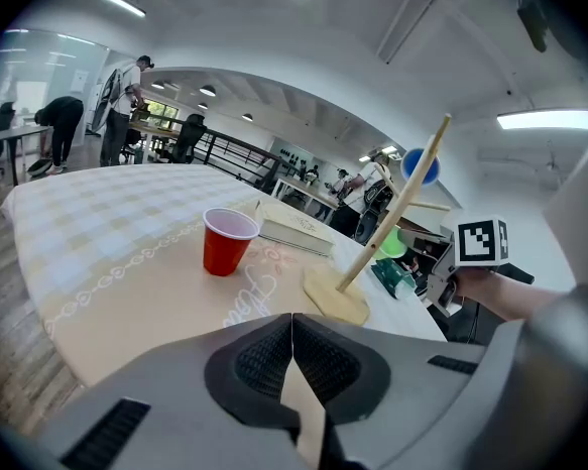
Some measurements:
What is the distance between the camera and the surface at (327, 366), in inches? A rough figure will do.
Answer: Approximately 3 inches
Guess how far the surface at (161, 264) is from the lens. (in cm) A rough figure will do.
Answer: Approximately 16 centimetres
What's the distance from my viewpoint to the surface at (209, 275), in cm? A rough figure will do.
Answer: Approximately 19 centimetres
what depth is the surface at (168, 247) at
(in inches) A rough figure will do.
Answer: Approximately 7 inches
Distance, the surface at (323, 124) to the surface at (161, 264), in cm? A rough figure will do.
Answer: Approximately 514 centimetres
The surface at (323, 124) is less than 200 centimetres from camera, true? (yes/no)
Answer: No
